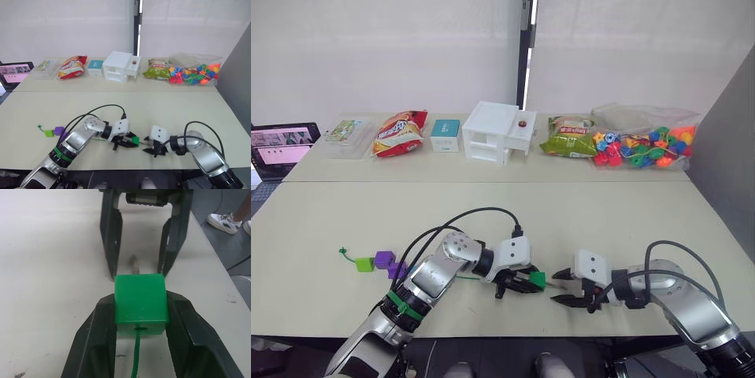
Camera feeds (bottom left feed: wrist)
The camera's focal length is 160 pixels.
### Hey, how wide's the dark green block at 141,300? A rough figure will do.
27 mm

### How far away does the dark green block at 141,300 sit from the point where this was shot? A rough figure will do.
82 mm

